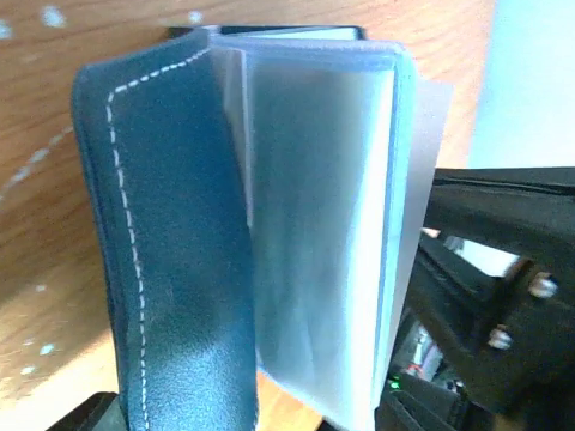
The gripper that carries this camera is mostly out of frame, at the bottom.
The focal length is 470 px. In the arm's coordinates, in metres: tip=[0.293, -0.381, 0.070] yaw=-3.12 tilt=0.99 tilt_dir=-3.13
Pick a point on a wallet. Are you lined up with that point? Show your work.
Wallet: pixel (260, 158)
Going straight down, the gripper lands at: (180, 387)
Offset right in the image ≈ 0.028 m
Offset up in the image ≈ 0.045 m
Image right, in the arm's axes = (cos(yaw), sin(yaw)) = (cos(-3.12), sin(-3.12)) = (-1.000, -0.022)
Image up, in the arm's axes = (-sin(yaw), cos(yaw)) = (0.022, -1.000)
Move = offset right × image right + offset up × image up = 0.028 × (-1.000, -0.022) + 0.045 × (0.022, -1.000) = (-0.027, -0.046) m
Target = tip + move = (0.293, -0.381) + (-0.027, -0.046) = (0.266, -0.427) m
Distance to move = √((-0.027)² + (-0.046)²) = 0.053 m
Lined up (within 0.02 m)? 0.053 ≥ 0.02, so no
